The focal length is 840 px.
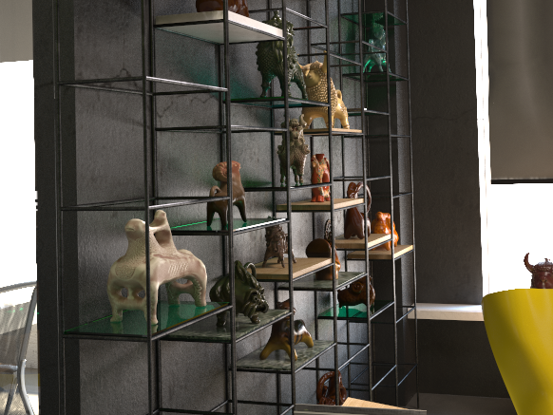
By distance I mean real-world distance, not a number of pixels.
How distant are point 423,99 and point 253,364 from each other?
99.8 inches

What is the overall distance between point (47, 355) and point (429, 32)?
3.54 m

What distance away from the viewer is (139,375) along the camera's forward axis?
2.69 meters

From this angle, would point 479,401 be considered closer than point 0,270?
No

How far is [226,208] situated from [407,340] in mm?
2630

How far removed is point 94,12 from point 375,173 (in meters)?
2.88

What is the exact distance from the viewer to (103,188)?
249 cm

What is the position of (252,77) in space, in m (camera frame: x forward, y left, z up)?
(3.47, 0.10, 0.54)

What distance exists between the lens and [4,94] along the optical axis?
219 centimetres

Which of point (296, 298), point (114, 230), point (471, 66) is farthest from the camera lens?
point (471, 66)

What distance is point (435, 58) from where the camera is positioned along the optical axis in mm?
5170

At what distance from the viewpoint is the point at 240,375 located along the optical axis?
3376 millimetres

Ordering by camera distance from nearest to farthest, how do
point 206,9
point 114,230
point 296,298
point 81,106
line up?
point 81,106, point 114,230, point 206,9, point 296,298

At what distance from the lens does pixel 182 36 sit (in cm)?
292

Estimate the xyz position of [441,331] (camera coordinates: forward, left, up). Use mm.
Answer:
(5279, -1031, -775)

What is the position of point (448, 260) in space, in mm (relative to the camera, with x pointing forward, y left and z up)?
(5228, -1075, -332)

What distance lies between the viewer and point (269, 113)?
3635 millimetres

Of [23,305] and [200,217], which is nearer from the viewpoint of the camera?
[23,305]

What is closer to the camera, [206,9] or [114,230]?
[114,230]

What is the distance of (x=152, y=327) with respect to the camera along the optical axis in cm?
233

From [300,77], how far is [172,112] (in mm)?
727

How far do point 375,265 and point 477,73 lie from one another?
53.2 inches

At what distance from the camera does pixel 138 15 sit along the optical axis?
2.65 metres
